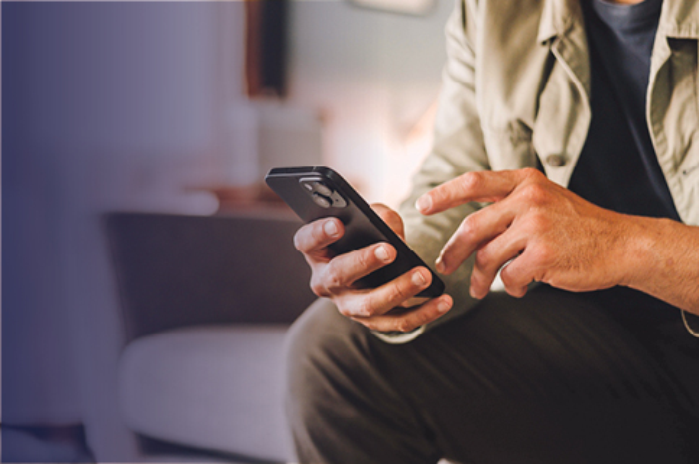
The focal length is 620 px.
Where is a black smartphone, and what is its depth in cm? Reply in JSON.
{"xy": [353, 216], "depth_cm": 42.8}
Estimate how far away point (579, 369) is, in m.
0.493
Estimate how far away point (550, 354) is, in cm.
49.9
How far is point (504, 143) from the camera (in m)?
0.577
